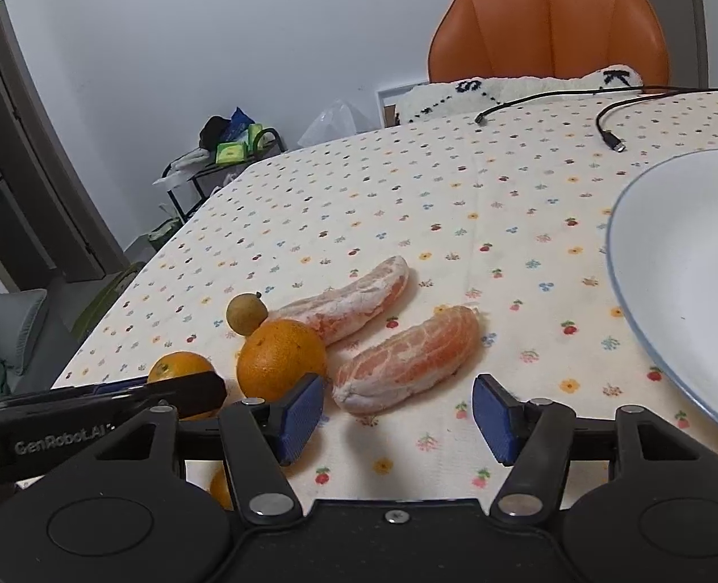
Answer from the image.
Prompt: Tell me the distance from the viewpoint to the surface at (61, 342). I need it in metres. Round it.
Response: Around 1.2 meters

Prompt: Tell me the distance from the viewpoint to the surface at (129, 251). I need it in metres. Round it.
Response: Around 2.5 meters

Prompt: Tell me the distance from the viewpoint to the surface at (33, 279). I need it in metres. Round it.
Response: Around 2.8 meters

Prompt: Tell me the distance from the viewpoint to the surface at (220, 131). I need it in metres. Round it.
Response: Around 1.7 meters

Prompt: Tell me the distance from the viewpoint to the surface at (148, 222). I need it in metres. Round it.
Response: Around 2.5 meters

